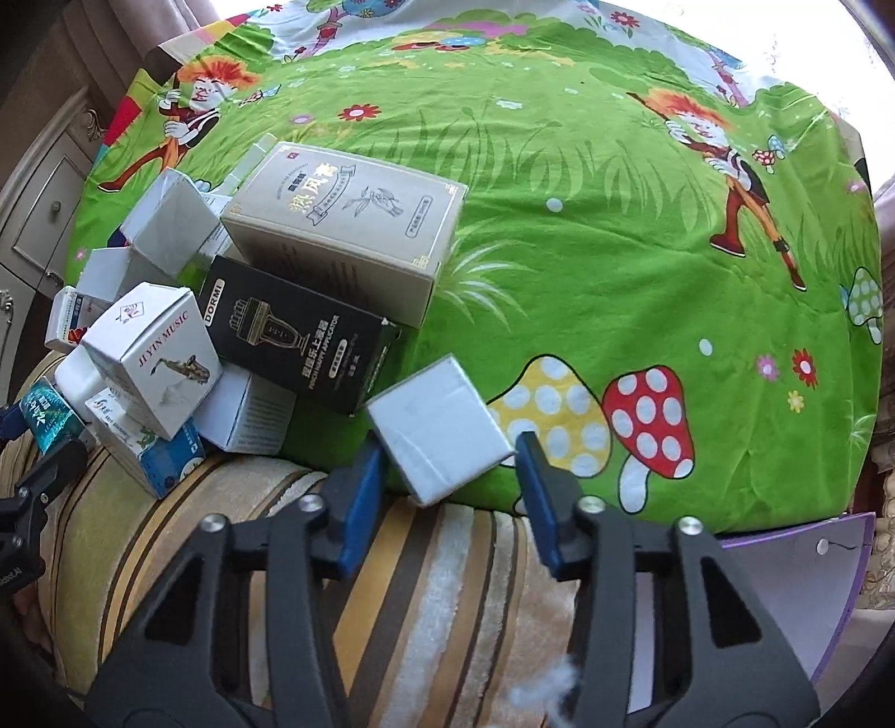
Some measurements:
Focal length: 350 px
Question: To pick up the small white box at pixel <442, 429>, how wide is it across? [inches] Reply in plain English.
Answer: The small white box at pixel <442, 429> has a width of 1.4 in.

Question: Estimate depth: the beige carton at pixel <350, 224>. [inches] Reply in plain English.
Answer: From the viewpoint of this photo, the beige carton at pixel <350, 224> is 4.7 in away.

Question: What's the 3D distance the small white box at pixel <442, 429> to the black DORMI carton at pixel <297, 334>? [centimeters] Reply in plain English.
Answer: A string stretched from the small white box at pixel <442, 429> to the black DORMI carton at pixel <297, 334> would measure 6.3 cm.

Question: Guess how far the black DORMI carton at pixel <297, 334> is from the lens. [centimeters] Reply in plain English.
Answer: The estimated depth of the black DORMI carton at pixel <297, 334> from the camera is 11.7 cm.

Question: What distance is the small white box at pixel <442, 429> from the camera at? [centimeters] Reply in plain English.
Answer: The small white box at pixel <442, 429> sits 10.6 cm from the camera.

